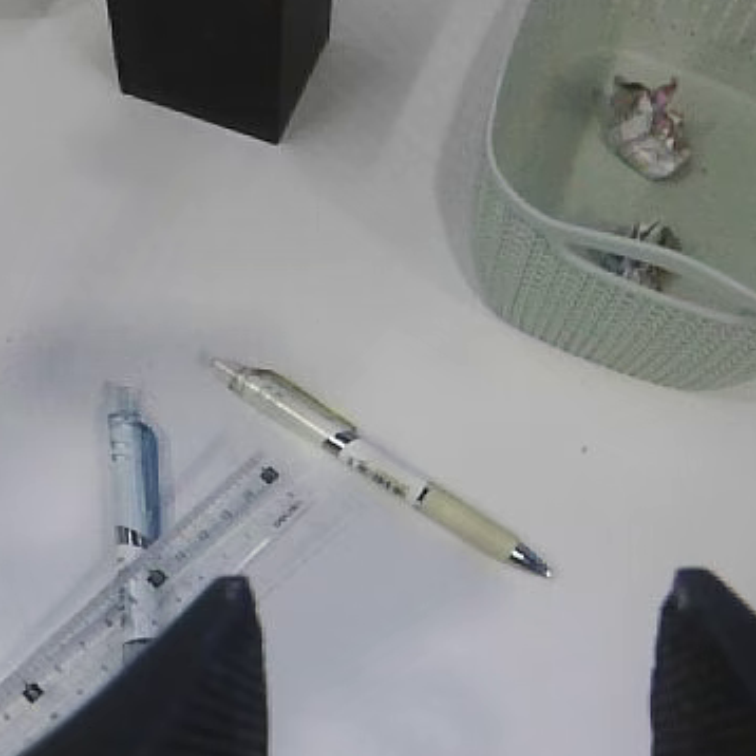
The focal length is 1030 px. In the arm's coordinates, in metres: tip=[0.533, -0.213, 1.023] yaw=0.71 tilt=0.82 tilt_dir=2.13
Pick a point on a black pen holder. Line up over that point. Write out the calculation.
Black pen holder: pixel (216, 1)
Spot straight below the gripper: (323, 732)
Error right in the image ≈ -0.052 m
Error up in the image ≈ 0.257 m
Image right, in the arm's axes = (cos(yaw), sin(yaw)) = (cos(0.71), sin(0.71)) = (0.758, 0.652)
Image up, in the arm's axes = (-sin(yaw), cos(yaw)) = (-0.652, 0.758)
Move = error right * image right + error up * image up = -0.052 * (0.758, 0.652) + 0.257 * (-0.652, 0.758) = (-0.207, 0.161) m
New position = tip + move = (0.533, -0.213) + (-0.207, 0.161) = (0.326, -0.052) m
Length of the move = sqrt((-0.207)^2 + 0.161^2) = 0.262 m
Lined up before the move (within 0.02 m)? 0.262 >= 0.02, so no
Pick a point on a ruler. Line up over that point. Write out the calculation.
Ruler: pixel (254, 507)
Spot straight below the gripper: (323, 732)
Error right in the image ≈ -0.027 m
Error up in the image ≈ 0.077 m
Image right, in the arm's axes = (cos(yaw), sin(yaw)) = (cos(0.71), sin(0.71)) = (0.758, 0.652)
Image up, in the arm's axes = (-sin(yaw), cos(yaw)) = (-0.652, 0.758)
Move = error right * image right + error up * image up = -0.027 * (0.758, 0.652) + 0.077 * (-0.652, 0.758) = (-0.071, 0.041) m
New position = tip + move = (0.533, -0.213) + (-0.071, 0.041) = (0.462, -0.172) m
Length of the move = sqrt((-0.071)^2 + 0.041^2) = 0.082 m
Lined up before the move (within 0.02 m)? 0.082 >= 0.02, so no
